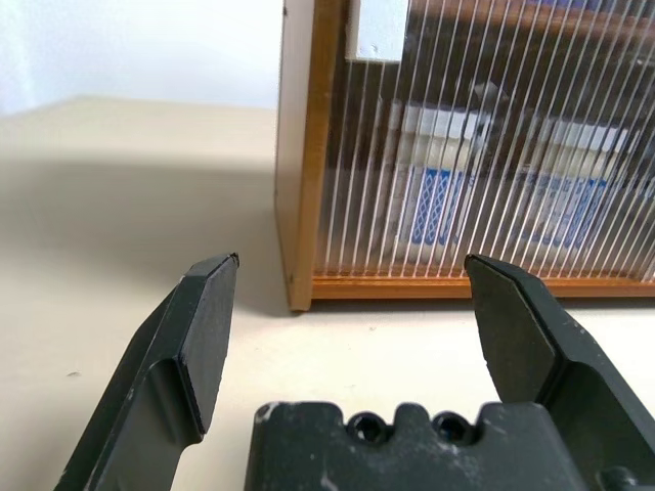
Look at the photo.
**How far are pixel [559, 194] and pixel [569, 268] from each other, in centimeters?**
5.0

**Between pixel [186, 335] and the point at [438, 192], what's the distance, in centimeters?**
15.6

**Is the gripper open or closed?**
The gripper is open.

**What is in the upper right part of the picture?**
A wooden cabinet with a ribbed clear front

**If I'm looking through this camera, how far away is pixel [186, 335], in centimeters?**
6.9

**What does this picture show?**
A black gripper faces a wooden-framed cabinet with a clear ribbed front, standing on a pale surface with blue and white items visible inside.

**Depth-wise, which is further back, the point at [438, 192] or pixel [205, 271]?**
point at [438, 192]

